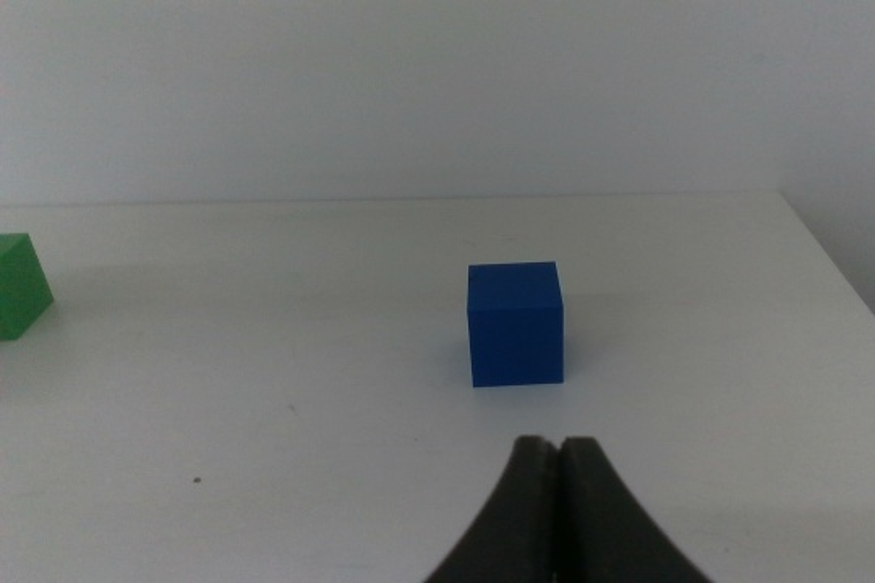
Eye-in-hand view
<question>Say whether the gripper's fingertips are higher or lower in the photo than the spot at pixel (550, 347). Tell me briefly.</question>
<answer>The gripper's fingertips are lower in the photo.</answer>
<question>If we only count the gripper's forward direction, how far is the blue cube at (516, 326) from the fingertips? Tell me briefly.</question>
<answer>Around 25.4 cm to go.</answer>
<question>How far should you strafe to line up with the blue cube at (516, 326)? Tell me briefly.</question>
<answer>0.7 cm to the left, approximately.</answer>
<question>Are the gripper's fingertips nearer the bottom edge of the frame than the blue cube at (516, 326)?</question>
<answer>Yes.</answer>
